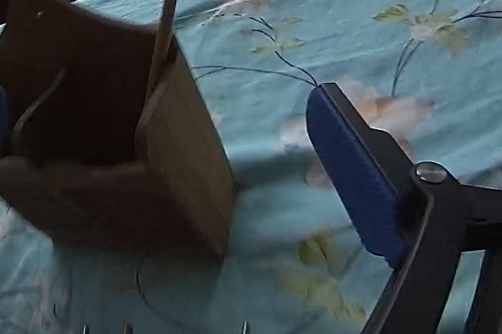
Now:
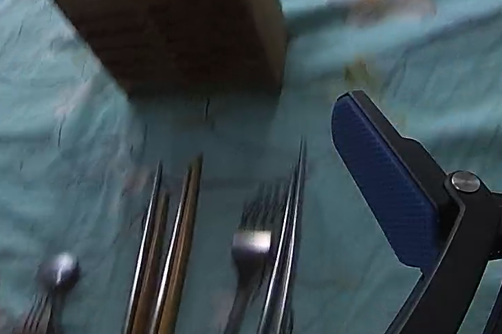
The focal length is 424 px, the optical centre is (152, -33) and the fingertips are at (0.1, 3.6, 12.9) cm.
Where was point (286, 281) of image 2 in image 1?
out of view
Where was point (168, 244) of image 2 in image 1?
out of view
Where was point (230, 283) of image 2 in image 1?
out of view
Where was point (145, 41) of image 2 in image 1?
[62, 208]
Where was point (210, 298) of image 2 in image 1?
out of view
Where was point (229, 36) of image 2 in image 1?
[159, 221]
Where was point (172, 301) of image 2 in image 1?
out of view
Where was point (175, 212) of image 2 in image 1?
out of view
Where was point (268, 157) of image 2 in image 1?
out of view
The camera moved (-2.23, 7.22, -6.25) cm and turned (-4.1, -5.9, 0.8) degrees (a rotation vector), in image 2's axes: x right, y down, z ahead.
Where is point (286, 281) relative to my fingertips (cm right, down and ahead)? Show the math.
In image 1: out of view, so can't triangulate
Depth ~ 16.5 cm
Right of the camera ~ 6.8 cm
Down from the camera ~ 16.0 cm
Offset = (right, down, depth) - fingertips = (6.8, 16.0, 16.5) - (0.1, 3.6, 12.9) = (6.7, 12.4, 3.6) cm
Between the fingers? no
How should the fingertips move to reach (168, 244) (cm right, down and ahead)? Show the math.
In image 1: out of view, so can't triangulate
Depth ~ 21.2 cm
Right of the camera ~ 0.9 cm
Down from the camera ~ 16.3 cm
Offset = (right, down, depth) - fingertips = (0.9, 16.3, 21.2) - (0.1, 3.6, 12.9) = (0.8, 12.7, 8.3) cm
Between the fingers? no
